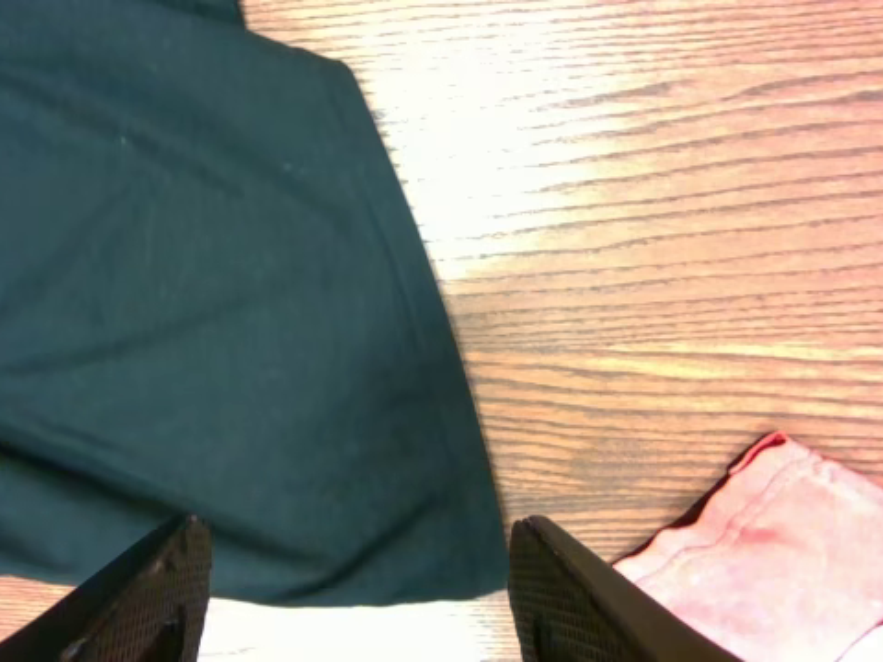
Operator: The black garment located at <114, 333> on the left side of the tool? (yes/no)
Robot: Yes
Operator: camera to the black garment located at <114, 333> distance pls
Robot: 30.9 cm
